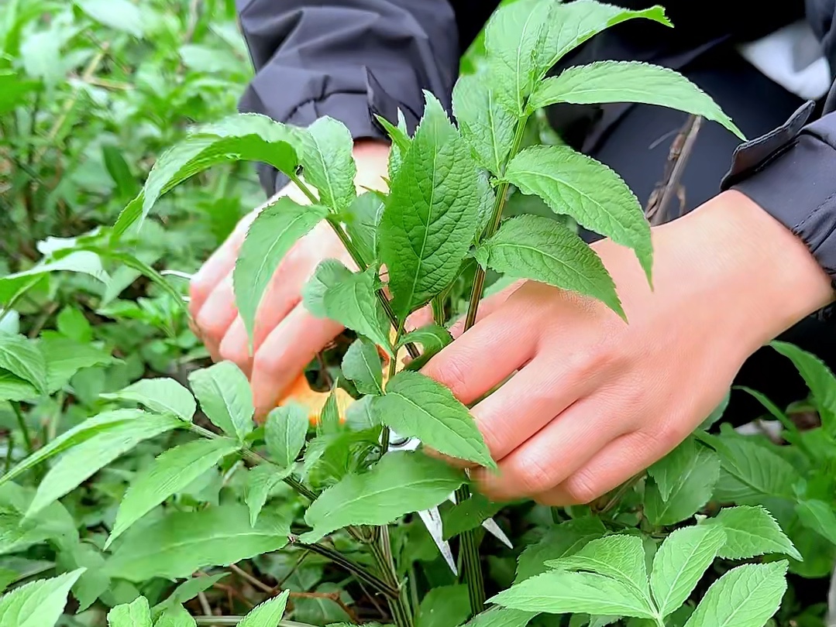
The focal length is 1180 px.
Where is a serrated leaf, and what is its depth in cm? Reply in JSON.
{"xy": [430, 213], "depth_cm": 48.9}
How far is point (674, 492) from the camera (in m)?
0.565
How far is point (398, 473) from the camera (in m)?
0.514
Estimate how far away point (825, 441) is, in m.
0.658
